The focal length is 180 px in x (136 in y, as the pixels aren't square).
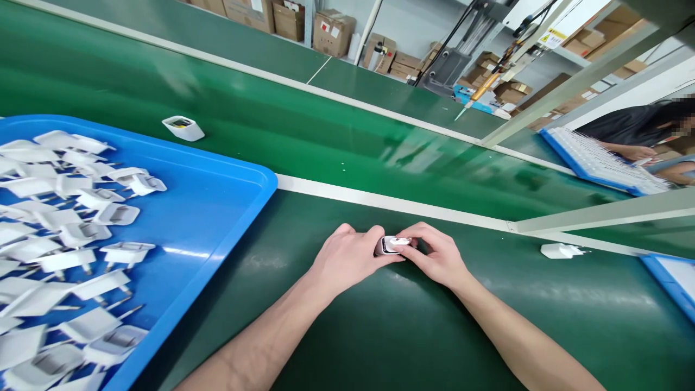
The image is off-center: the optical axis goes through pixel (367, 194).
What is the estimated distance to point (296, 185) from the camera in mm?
332

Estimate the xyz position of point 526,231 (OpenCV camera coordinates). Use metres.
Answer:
(0.419, 0.130, 0.465)

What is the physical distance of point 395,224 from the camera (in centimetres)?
36.3

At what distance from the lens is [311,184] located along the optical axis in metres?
0.341

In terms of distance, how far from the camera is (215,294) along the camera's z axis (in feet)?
0.730

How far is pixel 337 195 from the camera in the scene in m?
0.346

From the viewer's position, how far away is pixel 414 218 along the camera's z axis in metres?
0.382

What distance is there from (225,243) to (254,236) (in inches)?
1.95

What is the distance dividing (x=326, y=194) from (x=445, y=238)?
0.744 feet

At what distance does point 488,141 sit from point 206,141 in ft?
2.845

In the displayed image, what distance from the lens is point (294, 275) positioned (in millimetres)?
251

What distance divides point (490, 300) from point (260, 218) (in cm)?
37.9

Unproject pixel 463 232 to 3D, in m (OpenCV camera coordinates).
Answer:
(0.218, 0.116, 0.401)

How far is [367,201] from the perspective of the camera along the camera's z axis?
361mm

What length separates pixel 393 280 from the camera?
11.19 inches

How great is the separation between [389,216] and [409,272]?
13.4cm

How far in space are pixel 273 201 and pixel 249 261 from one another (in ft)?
0.401

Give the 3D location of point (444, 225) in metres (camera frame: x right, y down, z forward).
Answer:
(0.172, 0.091, 0.394)
